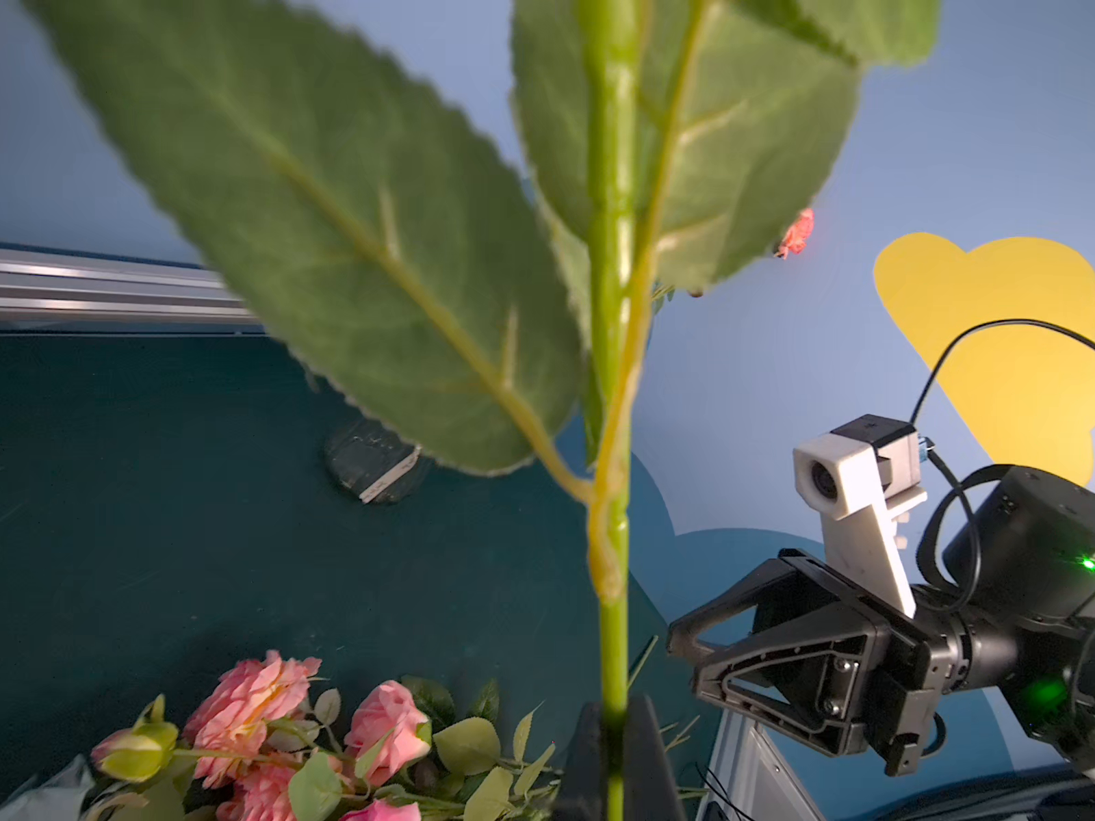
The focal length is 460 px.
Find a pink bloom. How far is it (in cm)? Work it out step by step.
Position in the image: (390, 716)
Edge pixels: (364, 702), (408, 763)
Apparent span = √((408 − 364)² + (763 − 702)²) = 75 px
Physical span ≈ 5.6 cm
Depth = focal length × physical span ÷ apparent span = 460 × 5.6 ÷ 75 = 34.3 cm
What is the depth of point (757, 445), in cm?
68.7
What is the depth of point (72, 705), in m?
0.264
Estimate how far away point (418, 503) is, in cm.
51.2
